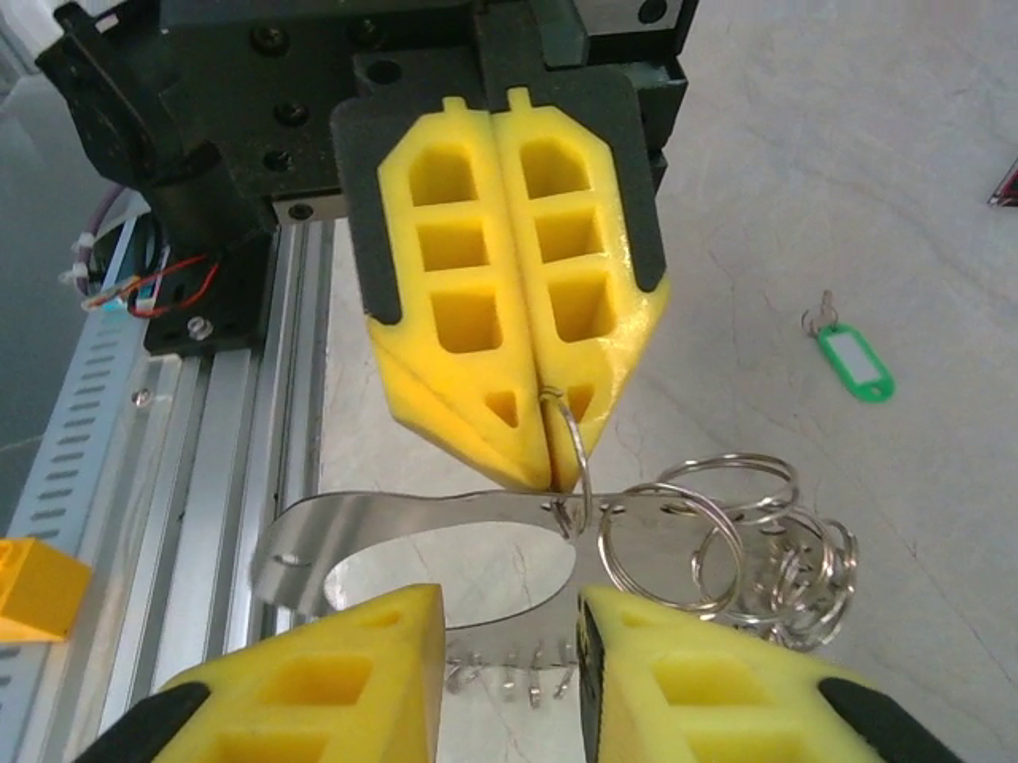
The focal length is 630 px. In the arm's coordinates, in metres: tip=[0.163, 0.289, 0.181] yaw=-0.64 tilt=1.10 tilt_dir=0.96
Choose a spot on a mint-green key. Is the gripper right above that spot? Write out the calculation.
Mint-green key: at (853, 361)
Where the gripper would land: (537, 753)
Gap right in the picture ~ 0.163 m
Gap up in the picture ~ 0.168 m
Picture right, in the arm's axes = (cos(yaw), sin(yaw)) = (cos(-0.64), sin(-0.64)) = (0.802, -0.597)
Picture up, in the arm's axes = (-sin(yaw), cos(yaw)) = (0.597, 0.802)
Move = gap right * picture right + gap up * picture up = 0.163 * (0.802, -0.597) + 0.168 * (0.597, 0.802) = (0.231, 0.037) m
Target = tip + move = (0.163, 0.289) + (0.231, 0.037) = (0.394, 0.326) m
Length of the move = sqrt(0.231**2 + 0.037**2) = 0.234 m
Lined up (within 0.02 m)? 0.234 >= 0.02, so no
